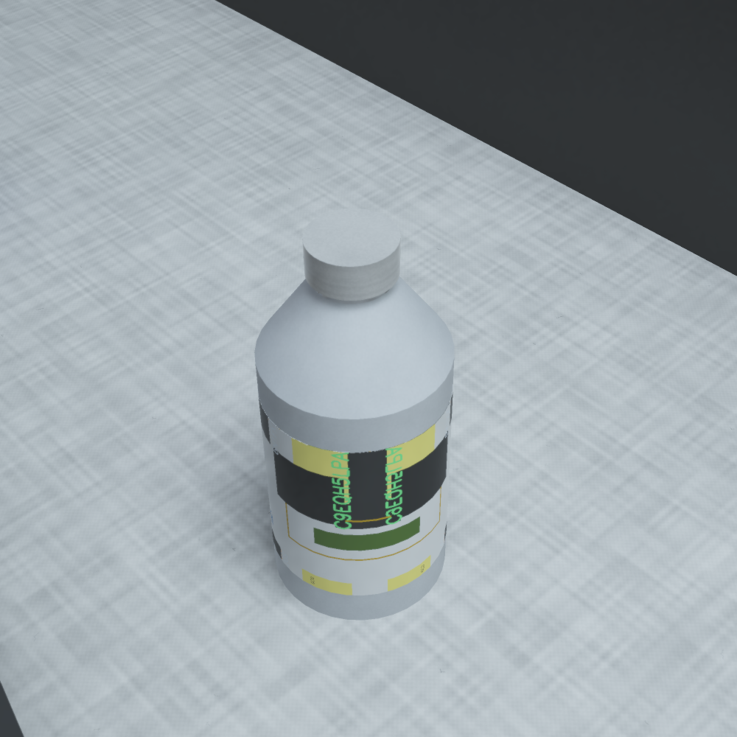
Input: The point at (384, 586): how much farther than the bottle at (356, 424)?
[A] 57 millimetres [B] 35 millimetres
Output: [A]
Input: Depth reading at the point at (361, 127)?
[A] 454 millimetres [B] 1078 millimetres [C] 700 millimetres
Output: [C]
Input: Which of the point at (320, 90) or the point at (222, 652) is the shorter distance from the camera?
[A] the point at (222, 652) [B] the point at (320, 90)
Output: [A]
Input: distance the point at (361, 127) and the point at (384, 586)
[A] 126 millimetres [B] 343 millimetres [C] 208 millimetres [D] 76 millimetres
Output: [B]
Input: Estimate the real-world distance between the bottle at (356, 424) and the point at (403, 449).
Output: 22 millimetres
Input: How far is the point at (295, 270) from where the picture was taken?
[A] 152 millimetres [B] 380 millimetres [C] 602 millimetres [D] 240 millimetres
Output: [C]
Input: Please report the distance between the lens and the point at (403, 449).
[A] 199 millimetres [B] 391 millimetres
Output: [B]
